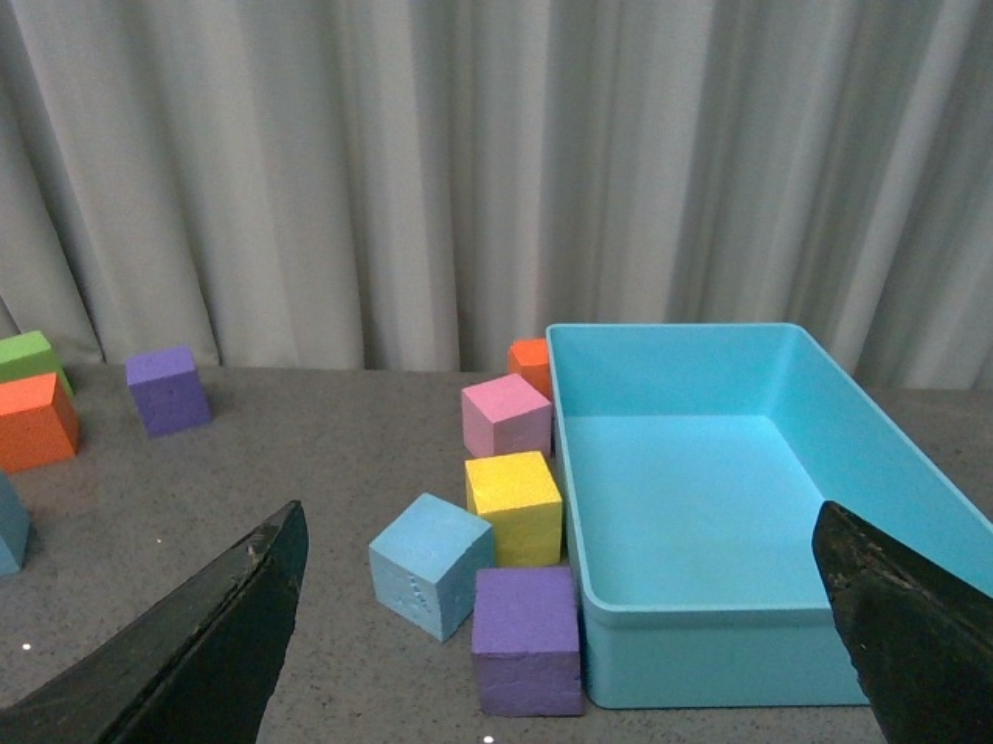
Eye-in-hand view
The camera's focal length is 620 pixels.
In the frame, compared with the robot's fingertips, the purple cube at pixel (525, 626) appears lower.
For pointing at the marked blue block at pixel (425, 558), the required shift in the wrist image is down.
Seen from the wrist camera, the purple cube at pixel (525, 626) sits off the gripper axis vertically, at 223 millimetres down.
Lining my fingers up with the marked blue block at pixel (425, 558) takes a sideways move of 54 millimetres to the left.
